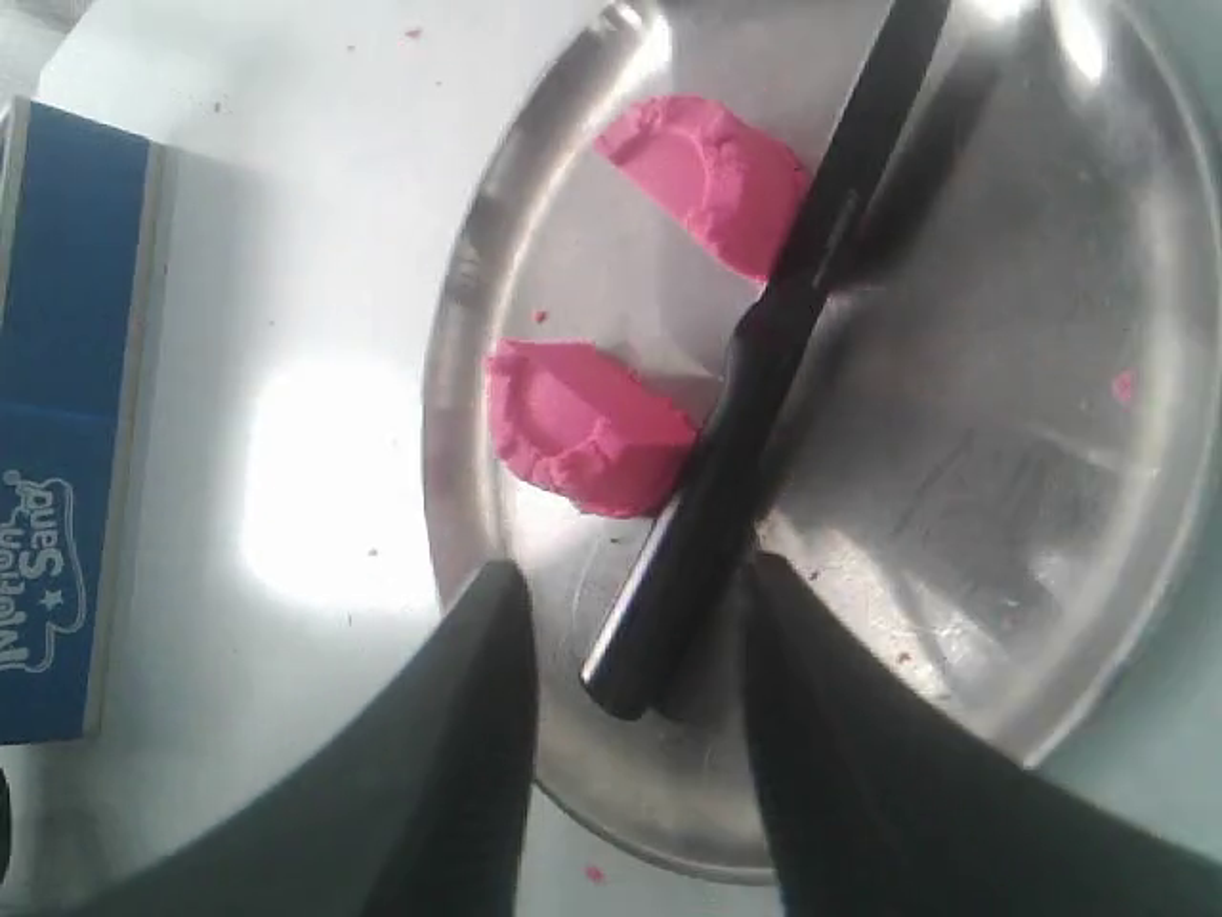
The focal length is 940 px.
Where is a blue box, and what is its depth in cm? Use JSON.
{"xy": [65, 421], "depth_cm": 57.5}
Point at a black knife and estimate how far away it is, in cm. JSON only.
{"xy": [766, 363], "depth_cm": 24.1}
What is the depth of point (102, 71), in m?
0.87
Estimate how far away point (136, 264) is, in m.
0.63
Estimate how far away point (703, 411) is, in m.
0.27
